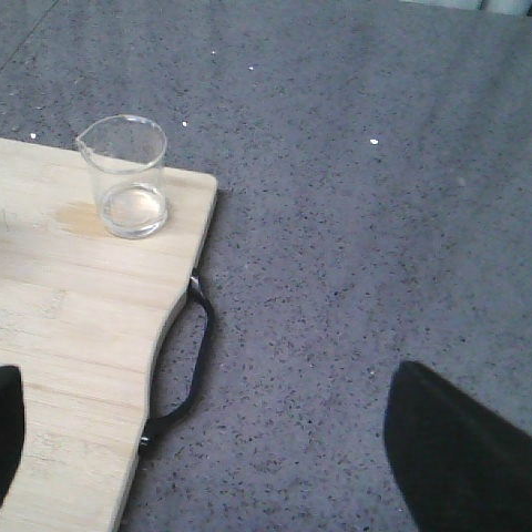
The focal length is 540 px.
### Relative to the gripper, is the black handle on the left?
yes

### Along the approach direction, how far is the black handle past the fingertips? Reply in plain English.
12.3 cm.

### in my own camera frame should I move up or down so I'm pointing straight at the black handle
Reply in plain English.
Down in the wrist-cam view.

